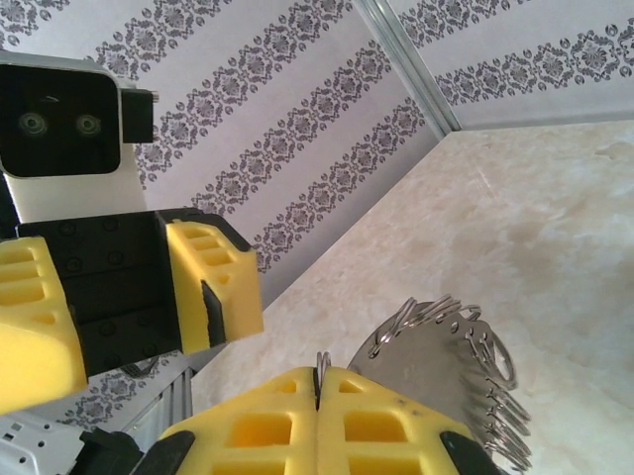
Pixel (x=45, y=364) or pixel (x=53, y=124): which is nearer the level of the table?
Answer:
Pixel (x=45, y=364).
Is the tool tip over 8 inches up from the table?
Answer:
Yes.
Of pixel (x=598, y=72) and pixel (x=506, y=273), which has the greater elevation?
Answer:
Pixel (x=598, y=72).
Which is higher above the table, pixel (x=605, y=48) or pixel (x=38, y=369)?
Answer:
Pixel (x=38, y=369).
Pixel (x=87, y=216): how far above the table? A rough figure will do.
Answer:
About 12 inches.
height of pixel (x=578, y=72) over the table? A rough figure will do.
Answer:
About 2 inches.
